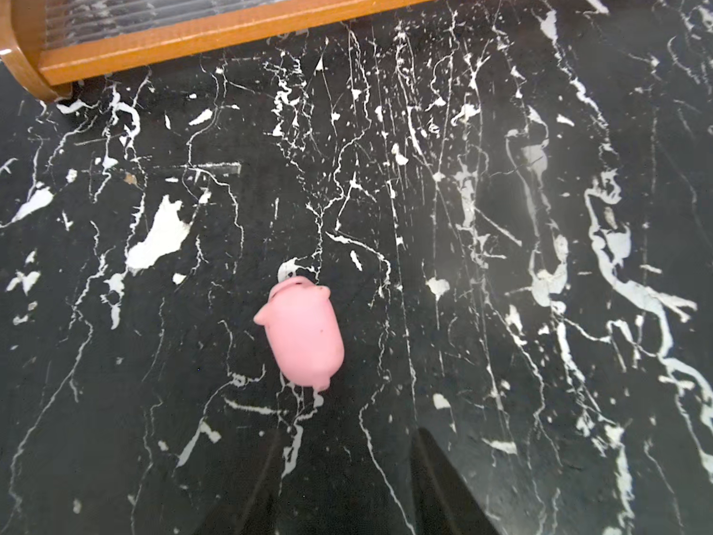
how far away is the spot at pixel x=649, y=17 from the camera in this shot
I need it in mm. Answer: Somewhere near 233 millimetres.
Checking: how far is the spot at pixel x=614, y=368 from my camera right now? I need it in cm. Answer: I'd say 15.6 centimetres.
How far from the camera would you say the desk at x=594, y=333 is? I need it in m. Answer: It's roughly 0.161 metres from the lens.
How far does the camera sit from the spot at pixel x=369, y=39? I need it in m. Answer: The depth is 0.214 metres.
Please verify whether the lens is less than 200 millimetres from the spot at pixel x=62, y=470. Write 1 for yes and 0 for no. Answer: 1
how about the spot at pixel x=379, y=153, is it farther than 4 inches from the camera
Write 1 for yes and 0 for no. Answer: 1
